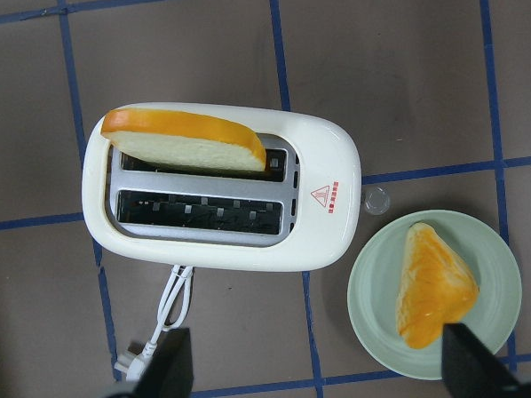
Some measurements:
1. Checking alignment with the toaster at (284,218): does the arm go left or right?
Left.
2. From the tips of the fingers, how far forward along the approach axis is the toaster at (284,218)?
Something like 16.7 centimeters.
